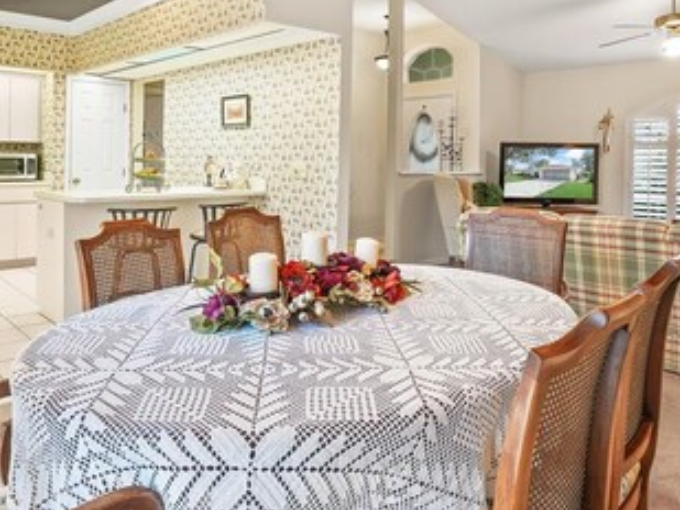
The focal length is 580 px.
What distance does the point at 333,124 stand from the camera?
423 cm

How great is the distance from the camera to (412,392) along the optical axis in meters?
1.15

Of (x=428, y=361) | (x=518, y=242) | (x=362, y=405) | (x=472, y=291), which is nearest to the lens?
(x=362, y=405)

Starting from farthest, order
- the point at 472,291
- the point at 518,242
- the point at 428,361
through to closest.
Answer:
the point at 518,242 > the point at 472,291 > the point at 428,361

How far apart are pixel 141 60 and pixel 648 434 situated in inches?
193

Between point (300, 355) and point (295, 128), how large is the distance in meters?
3.49

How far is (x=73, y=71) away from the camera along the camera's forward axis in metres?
6.05

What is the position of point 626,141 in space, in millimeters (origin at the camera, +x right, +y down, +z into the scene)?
(3511, -1458, 7170)

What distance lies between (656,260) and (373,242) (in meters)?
2.20

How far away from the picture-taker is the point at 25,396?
1.14 m

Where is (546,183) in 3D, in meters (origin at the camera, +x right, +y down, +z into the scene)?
(2.52, -0.94, 7.19)

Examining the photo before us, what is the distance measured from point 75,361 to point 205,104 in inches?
188

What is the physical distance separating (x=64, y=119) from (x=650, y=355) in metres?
6.19

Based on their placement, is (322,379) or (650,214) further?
(650,214)

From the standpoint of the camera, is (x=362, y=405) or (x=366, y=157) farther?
(x=366, y=157)

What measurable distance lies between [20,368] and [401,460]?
81cm

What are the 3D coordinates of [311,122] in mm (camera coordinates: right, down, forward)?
(-234, -1075, 4427)

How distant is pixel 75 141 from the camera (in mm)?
6146

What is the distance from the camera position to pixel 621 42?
243 inches

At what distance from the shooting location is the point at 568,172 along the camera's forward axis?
711 centimetres

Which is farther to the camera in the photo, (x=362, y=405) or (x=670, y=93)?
(x=670, y=93)

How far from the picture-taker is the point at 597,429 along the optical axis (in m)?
1.19

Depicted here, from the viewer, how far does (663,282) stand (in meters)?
1.27
